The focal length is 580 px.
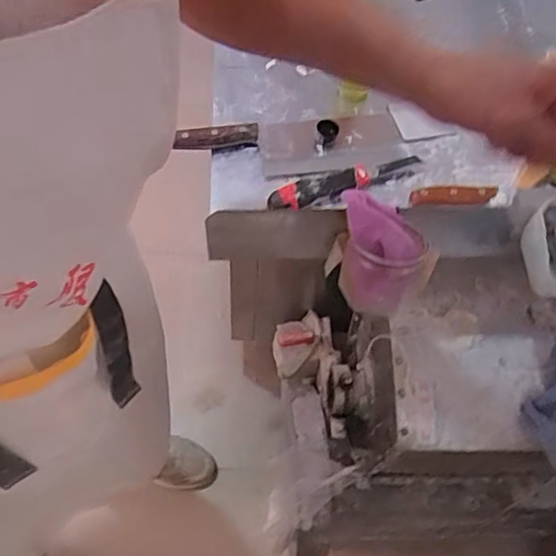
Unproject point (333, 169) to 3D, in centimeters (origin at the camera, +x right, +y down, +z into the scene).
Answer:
(7.5, -14.7, 78.2)

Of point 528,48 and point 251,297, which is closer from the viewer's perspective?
point 528,48

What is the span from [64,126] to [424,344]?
0.645 metres

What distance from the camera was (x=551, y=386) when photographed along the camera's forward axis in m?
0.768

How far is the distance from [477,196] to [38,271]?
0.578 m

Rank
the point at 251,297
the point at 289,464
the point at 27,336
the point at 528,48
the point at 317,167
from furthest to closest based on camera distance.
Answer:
1. the point at 251,297
2. the point at 289,464
3. the point at 528,48
4. the point at 317,167
5. the point at 27,336

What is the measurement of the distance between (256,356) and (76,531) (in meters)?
0.590

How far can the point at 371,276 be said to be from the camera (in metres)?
0.628

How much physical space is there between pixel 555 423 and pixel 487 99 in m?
0.499

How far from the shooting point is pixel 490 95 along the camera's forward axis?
42.5cm

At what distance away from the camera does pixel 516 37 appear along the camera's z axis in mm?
931

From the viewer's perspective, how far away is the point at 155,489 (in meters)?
1.407

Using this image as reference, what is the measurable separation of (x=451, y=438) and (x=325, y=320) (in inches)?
16.67

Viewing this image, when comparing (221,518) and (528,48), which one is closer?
(528,48)

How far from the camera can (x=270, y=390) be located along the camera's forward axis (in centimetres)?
150.2

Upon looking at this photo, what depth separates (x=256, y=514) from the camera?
54.27 inches

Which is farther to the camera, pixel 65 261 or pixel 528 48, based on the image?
pixel 528 48

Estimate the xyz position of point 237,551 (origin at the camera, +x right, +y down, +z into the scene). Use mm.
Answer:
(-95, 633, 1341)

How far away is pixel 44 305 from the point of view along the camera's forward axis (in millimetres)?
352

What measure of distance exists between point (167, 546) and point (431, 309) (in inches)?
35.92

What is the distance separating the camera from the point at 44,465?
537 mm

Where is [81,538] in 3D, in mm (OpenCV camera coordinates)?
(-452, 599, 1332)

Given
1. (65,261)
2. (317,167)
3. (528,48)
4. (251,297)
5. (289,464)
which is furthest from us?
(251,297)
